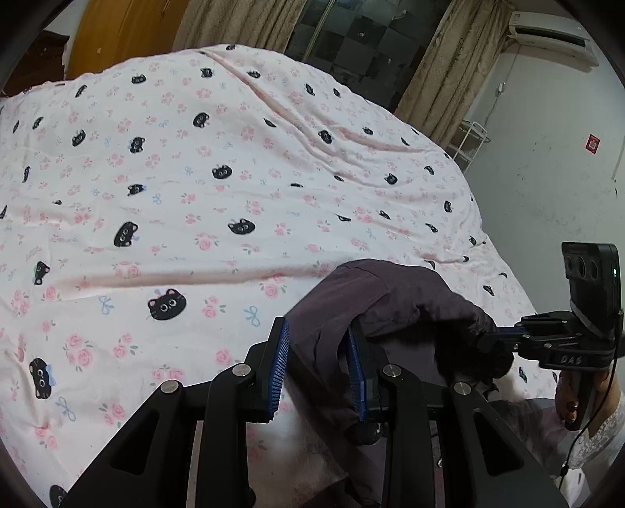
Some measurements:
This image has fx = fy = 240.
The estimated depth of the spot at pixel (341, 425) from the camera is 12.2 centimeters.
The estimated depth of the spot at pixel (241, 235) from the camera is 25.6 centimeters.
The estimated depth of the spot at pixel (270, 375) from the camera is 7.5 centimeters.
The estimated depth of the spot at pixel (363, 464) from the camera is 10.4 centimeters.
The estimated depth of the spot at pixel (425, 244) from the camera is 39.5 centimeters.
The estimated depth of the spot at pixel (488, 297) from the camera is 37.4 centimeters.
